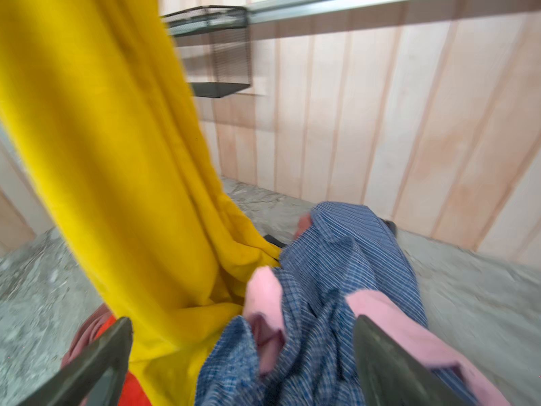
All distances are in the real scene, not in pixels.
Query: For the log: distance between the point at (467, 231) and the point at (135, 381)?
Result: approx. 577 millimetres
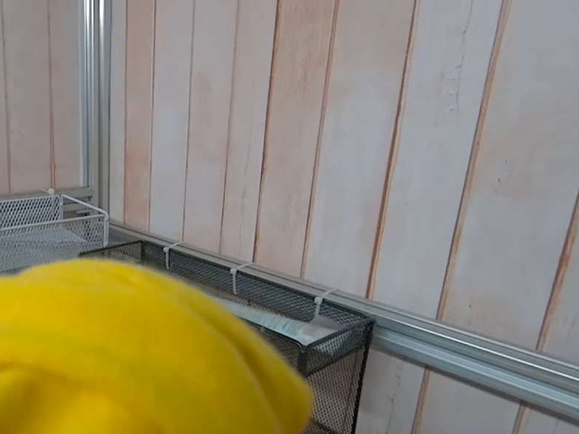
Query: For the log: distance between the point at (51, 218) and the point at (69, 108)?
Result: approx. 166 millimetres
